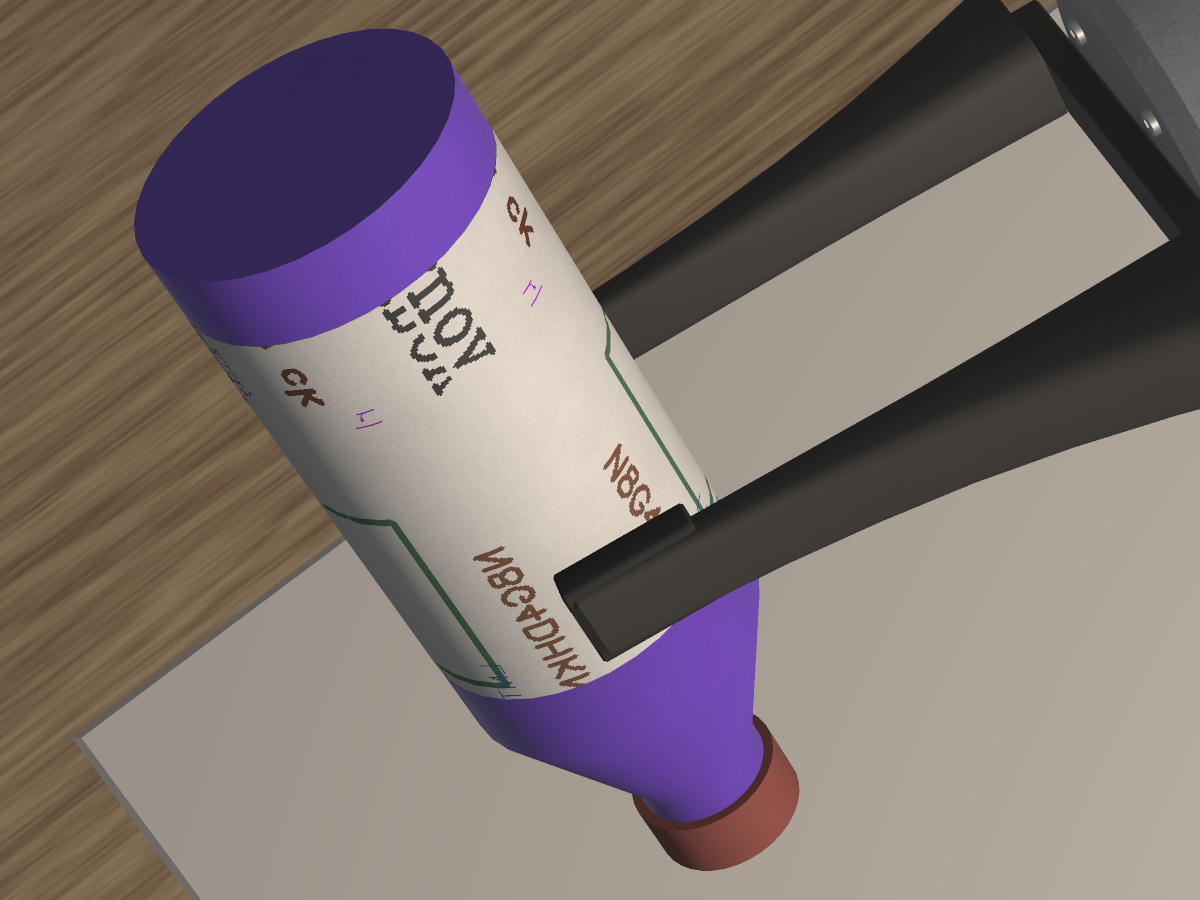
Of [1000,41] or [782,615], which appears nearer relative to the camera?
[1000,41]

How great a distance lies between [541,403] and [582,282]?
1.06 inches

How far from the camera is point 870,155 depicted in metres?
0.633

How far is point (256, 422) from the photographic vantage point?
166.4cm

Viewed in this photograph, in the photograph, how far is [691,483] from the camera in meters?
0.607

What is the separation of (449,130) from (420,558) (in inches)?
3.12

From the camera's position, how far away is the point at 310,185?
55.2 cm

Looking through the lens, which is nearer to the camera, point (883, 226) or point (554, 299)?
point (554, 299)

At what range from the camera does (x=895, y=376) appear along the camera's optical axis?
89.1 centimetres

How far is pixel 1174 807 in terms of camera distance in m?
0.864

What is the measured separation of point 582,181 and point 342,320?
1.149 meters

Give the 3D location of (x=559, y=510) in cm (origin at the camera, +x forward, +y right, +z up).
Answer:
(58.0, -0.7, -1.0)

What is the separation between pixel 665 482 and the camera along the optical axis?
0.598 metres

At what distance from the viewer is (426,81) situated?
0.558m

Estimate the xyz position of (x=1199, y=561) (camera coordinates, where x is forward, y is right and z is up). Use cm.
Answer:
(87.8, 15.4, -2.9)

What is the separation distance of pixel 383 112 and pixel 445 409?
5.0 centimetres

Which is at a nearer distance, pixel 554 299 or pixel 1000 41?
pixel 554 299
